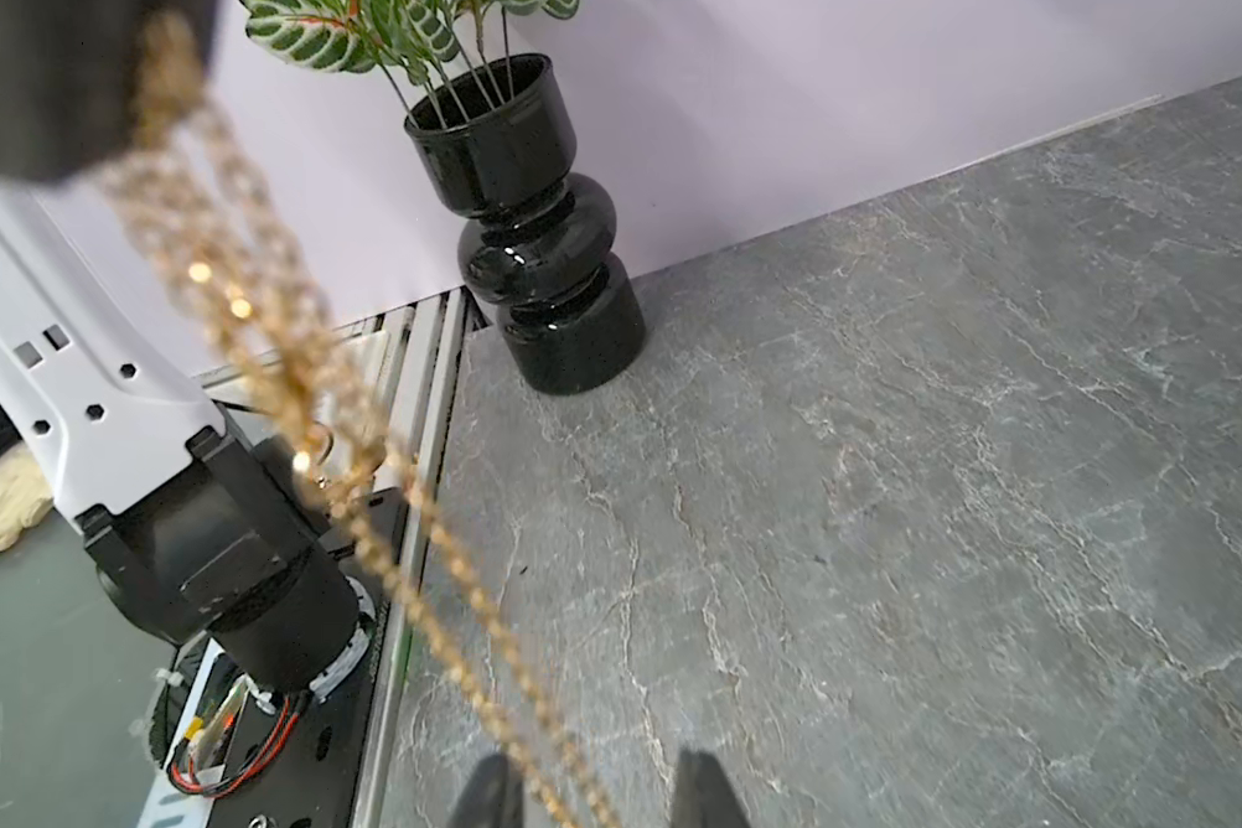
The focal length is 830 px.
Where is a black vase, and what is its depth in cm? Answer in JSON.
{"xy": [493, 141], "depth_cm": 44.6}
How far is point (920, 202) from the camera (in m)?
0.56
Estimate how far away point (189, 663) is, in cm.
45.2
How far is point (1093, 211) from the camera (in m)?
0.49
